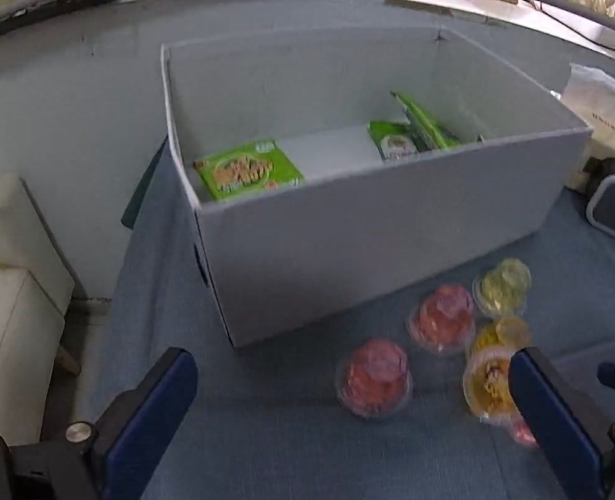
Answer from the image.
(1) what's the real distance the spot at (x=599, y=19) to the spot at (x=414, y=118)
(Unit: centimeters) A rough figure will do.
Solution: 40
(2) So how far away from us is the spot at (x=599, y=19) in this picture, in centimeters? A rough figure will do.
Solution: 36
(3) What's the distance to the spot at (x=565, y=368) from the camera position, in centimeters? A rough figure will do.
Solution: 22
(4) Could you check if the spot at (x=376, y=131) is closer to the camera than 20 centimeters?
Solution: No
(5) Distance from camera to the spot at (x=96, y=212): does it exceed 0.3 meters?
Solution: Yes
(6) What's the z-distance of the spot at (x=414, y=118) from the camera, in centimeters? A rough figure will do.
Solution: 33
